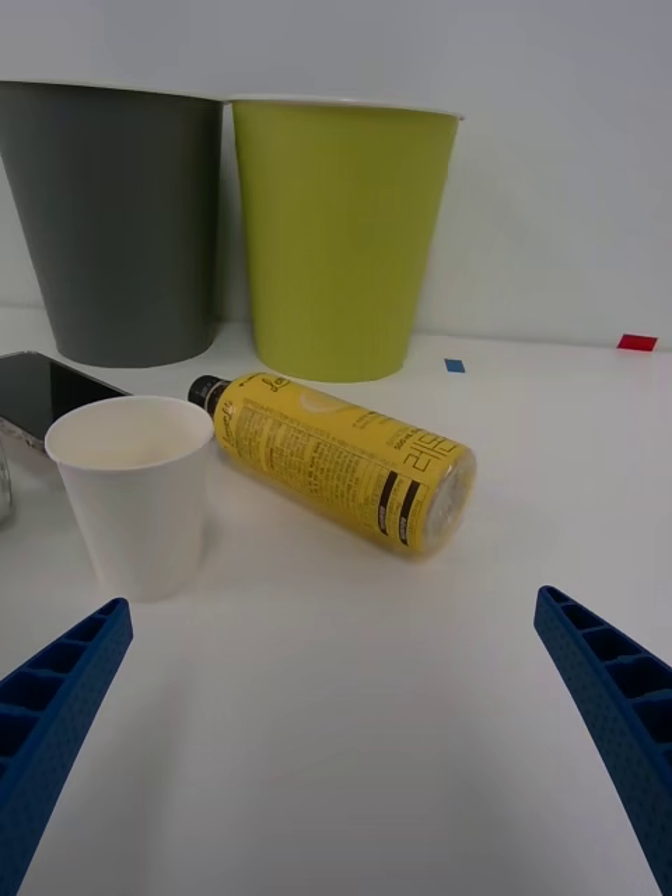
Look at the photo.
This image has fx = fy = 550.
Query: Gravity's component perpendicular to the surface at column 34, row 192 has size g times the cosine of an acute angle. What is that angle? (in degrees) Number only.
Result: 82
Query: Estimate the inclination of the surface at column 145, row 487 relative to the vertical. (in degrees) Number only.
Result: 10
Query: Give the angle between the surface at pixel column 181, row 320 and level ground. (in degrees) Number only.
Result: 85
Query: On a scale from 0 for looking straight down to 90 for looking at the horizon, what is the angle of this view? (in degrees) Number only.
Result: 61
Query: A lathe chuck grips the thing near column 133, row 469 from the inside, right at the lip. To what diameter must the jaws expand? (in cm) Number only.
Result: 6.8
